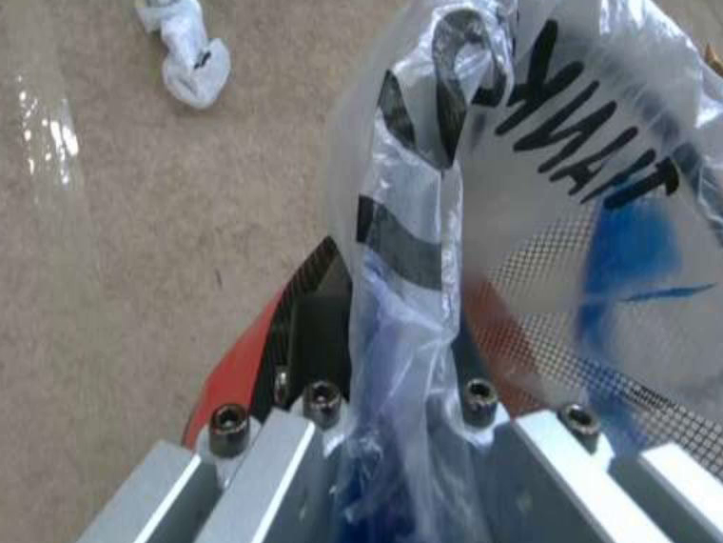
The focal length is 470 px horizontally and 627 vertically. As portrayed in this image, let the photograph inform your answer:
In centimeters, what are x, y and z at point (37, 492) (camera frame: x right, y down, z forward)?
(-24.0, 12.3, 32.2)

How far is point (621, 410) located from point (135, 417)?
1.128 ft

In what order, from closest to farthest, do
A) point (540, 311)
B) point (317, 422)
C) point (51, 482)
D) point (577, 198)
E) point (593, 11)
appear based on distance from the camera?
1. point (317, 422)
2. point (593, 11)
3. point (577, 198)
4. point (540, 311)
5. point (51, 482)

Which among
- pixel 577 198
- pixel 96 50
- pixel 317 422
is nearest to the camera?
pixel 317 422

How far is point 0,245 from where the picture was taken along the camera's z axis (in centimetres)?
36.9

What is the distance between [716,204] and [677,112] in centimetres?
3.7

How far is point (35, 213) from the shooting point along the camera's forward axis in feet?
1.282

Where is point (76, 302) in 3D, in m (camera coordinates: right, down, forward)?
(-0.244, 0.020, 0.381)

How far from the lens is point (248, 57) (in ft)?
1.857

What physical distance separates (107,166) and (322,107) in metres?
0.263

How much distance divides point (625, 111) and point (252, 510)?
0.477ft

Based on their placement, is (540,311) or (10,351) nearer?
(540,311)

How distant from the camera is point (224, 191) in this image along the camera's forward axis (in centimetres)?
48.4

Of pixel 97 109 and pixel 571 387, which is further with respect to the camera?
pixel 97 109

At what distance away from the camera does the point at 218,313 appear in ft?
1.426

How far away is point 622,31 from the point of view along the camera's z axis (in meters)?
0.136

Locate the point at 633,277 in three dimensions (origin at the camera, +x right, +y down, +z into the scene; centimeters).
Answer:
(11.3, 0.2, 20.2)

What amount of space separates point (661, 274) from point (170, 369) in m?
0.357

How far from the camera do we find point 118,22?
19.72 inches

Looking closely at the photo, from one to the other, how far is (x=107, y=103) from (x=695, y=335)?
0.498 m

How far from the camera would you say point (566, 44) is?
0.437ft

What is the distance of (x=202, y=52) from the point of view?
1.583 ft

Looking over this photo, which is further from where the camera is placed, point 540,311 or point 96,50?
point 96,50
